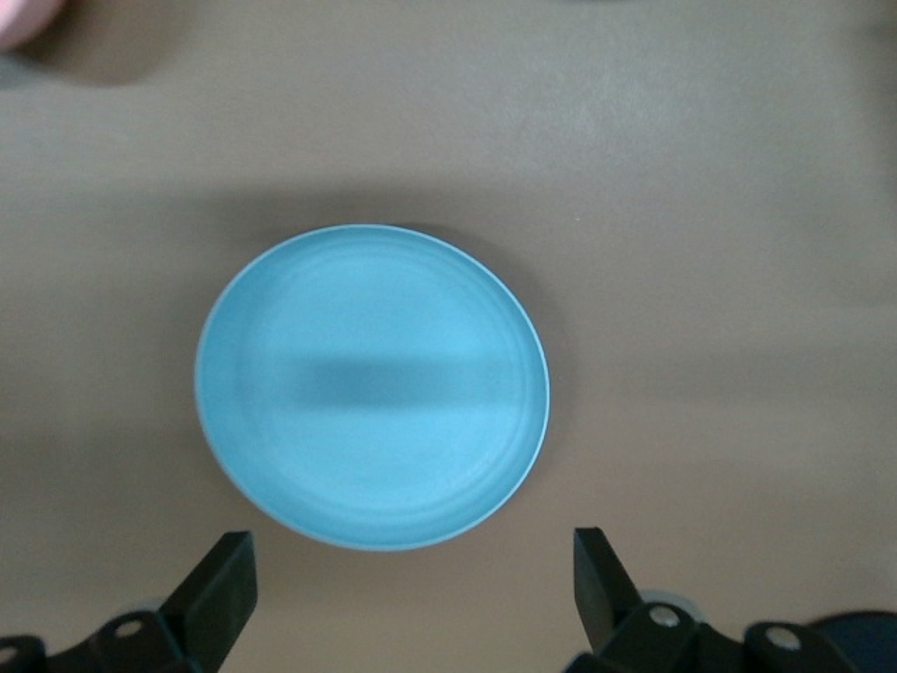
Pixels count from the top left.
Input: In which direction and by how much should the end effector translate sideways to align with the blue plate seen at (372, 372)? Reply in plain English.
Output: The horizontal offset in the image from the tool tip to the blue plate is 3.4 centimeters to the left.
Input: How far away along the pointing direction is the blue plate from the gripper fingertips? Reply in plain English.
Output: Depth-wise, along the approach, the blue plate lies in front of the fingers by 15.7 centimeters.
